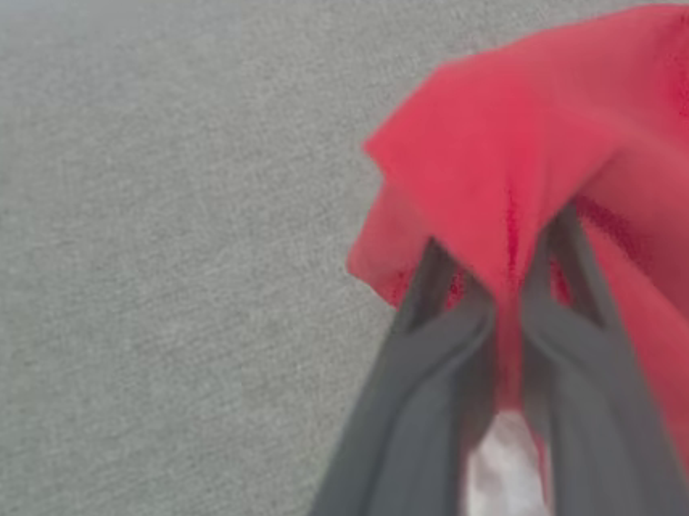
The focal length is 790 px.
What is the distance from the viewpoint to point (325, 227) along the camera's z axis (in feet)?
1.003

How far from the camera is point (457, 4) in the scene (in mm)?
351

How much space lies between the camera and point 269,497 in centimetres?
26.7

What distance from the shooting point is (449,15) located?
34.7cm

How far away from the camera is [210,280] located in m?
0.308

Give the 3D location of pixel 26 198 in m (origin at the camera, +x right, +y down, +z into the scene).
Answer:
(-0.122, -0.025, 0.349)

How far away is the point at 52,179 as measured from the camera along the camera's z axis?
35.1 centimetres

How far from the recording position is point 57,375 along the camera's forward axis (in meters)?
0.306

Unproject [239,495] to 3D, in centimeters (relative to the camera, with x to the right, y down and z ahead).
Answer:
(-3.0, 7.3, 27.0)

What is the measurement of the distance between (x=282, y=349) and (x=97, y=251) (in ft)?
0.288

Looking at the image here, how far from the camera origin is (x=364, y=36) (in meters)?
0.353

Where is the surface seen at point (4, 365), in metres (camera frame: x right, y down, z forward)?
(-0.114, 0.035, 0.313)

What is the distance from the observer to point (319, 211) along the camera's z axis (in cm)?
31.0
